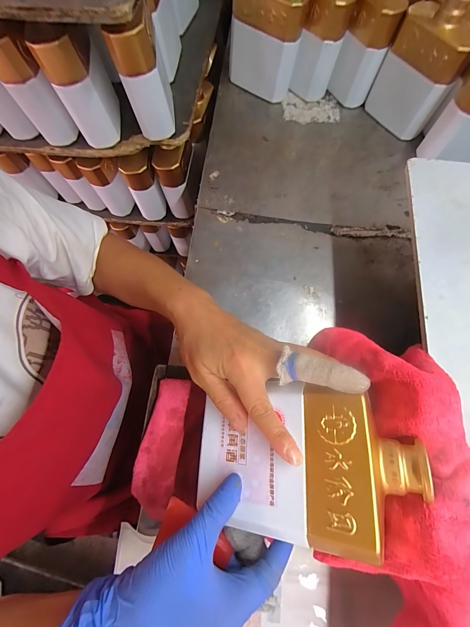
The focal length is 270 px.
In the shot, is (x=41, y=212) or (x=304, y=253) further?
(x=304, y=253)

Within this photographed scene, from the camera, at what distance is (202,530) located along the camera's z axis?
19.1 centimetres

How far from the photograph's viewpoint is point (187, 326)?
24.6 cm

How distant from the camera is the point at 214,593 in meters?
0.178

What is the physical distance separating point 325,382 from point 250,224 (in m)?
0.294

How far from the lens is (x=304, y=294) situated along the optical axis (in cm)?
38.2

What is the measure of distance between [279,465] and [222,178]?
418mm

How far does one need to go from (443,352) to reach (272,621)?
1.004 ft

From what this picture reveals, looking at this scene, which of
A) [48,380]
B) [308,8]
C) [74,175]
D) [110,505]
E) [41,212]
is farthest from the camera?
[74,175]

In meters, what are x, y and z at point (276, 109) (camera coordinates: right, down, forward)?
(0.076, -0.374, 0.498)

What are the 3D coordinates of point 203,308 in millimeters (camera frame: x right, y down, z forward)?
(-30, -5, 258)

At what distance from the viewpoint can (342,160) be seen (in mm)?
457

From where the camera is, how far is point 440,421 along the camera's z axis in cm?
19.1

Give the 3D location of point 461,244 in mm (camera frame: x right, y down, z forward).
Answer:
(222, -67, 266)

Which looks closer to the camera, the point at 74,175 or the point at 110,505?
the point at 110,505

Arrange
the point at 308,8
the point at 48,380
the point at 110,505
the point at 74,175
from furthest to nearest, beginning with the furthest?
the point at 74,175, the point at 308,8, the point at 110,505, the point at 48,380

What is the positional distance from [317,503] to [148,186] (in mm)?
553

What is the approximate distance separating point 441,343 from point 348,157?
14.28 inches

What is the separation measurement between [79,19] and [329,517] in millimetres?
488

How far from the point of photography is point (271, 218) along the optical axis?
1.394 ft

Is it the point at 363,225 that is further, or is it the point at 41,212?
the point at 363,225

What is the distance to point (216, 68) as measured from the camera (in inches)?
24.69

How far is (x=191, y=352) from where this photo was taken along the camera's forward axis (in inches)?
9.30
